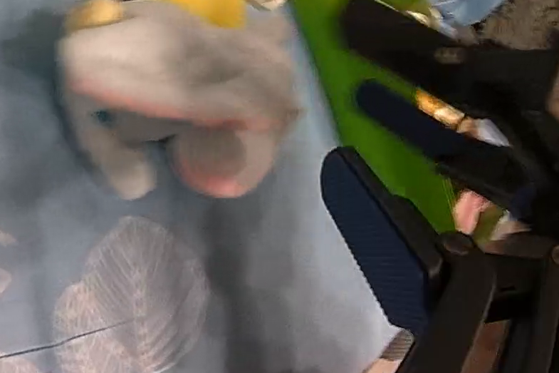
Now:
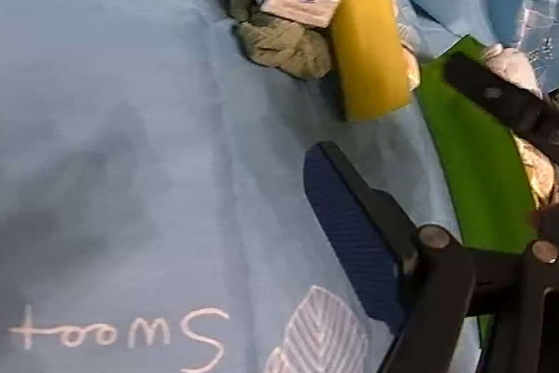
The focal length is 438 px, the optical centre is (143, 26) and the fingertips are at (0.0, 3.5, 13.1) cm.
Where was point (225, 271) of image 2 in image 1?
[9, 190]
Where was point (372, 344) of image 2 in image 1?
[215, 288]
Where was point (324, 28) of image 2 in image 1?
out of view
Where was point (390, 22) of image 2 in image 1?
out of view
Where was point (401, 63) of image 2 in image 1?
out of view
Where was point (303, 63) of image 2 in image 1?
out of view
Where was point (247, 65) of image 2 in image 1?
out of view
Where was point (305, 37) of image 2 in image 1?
out of view
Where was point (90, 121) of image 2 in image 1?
out of view
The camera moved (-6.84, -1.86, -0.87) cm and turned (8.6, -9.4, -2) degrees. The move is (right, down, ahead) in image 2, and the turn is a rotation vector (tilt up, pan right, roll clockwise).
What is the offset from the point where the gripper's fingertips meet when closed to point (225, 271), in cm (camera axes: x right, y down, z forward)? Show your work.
Same point in image 1: (9, 190)
Lens distortion: too large to triangulate
Depth by eye ~ 17.4 cm
Right of the camera ~ 3.7 cm
Down from the camera ~ 11.1 cm
From the fingertips = (right, down, depth) - fingertips = (3.7, 11.1, 17.4) - (0.0, 3.5, 13.1) = (3.7, 7.6, 4.3) cm
Between the fingers? no
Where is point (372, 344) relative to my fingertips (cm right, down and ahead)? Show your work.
Same point in image 1: (215, 288)
Lens distortion: too large to triangulate
Depth by eye ~ 17.0 cm
Right of the camera ~ 12.7 cm
Down from the camera ~ 17.7 cm
From the fingertips = (right, down, depth) - fingertips = (12.7, 17.7, 17.0) - (0.0, 3.5, 13.1) = (12.7, 14.2, 3.9) cm
Between the fingers? no
